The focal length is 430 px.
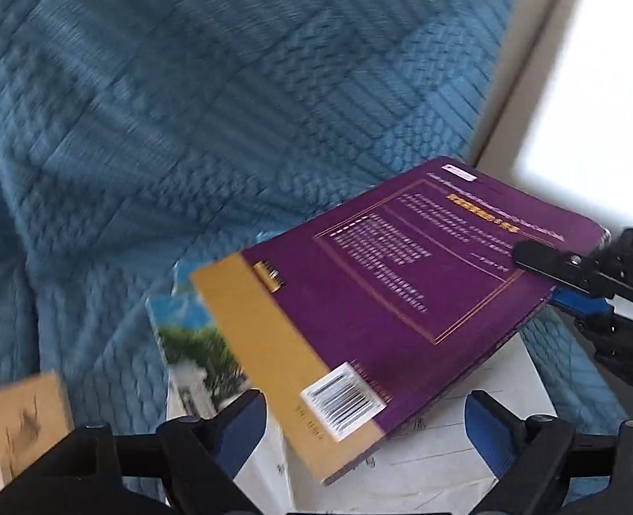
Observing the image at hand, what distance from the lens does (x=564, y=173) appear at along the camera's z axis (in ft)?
1.16

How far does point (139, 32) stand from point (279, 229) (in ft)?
0.58

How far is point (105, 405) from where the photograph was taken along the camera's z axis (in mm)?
224

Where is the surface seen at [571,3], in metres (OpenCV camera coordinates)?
(0.218, -0.237, 0.290)

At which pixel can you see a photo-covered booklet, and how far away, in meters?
(193, 345), 0.254 meters

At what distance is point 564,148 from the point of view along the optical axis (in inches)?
13.69

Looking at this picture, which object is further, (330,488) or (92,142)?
(92,142)

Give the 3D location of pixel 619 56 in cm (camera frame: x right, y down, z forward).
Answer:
(24.4, -17.6, 26.6)

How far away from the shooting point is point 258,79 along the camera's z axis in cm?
26.2

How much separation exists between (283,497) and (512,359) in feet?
0.59

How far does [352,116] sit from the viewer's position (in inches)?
12.09

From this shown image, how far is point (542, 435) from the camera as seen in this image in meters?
0.08

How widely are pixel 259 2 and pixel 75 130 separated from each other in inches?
5.18

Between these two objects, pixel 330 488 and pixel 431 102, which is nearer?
pixel 330 488

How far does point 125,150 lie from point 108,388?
144mm

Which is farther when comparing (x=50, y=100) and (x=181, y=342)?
(x=181, y=342)

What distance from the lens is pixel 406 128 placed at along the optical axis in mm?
329

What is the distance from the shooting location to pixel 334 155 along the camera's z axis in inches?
12.70
